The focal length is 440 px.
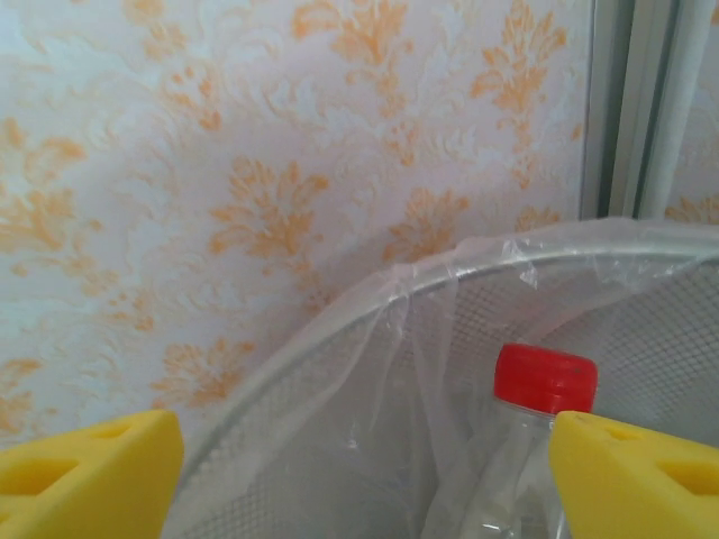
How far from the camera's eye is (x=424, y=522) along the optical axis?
225 mm

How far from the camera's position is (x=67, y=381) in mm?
187

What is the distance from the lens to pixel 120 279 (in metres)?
0.17

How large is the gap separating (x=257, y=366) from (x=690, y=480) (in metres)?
0.20

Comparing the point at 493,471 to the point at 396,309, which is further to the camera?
the point at 493,471

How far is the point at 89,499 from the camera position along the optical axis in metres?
0.06

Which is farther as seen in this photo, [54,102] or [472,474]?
[472,474]

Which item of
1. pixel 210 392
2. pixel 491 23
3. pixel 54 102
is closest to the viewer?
pixel 54 102

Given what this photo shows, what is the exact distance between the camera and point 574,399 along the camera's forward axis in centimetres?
13.9

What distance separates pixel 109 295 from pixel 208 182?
62 millimetres

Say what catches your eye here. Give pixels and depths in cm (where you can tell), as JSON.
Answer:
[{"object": "clear red-capped bottle", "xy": [545, 378]}, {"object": "metal post", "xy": [629, 101], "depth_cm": 23.4}, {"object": "bin", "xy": [472, 270], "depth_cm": 14.8}]

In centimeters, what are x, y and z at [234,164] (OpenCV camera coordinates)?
(-5.1, -4.0, 17.3)

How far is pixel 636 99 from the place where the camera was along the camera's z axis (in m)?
0.23

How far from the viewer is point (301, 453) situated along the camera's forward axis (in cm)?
14.7

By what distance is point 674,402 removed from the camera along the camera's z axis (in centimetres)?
16.9

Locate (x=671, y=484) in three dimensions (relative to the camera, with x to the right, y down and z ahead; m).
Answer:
(0.044, 0.032, 0.063)

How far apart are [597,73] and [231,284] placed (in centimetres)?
22.2

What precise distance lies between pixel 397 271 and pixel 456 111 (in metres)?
0.10
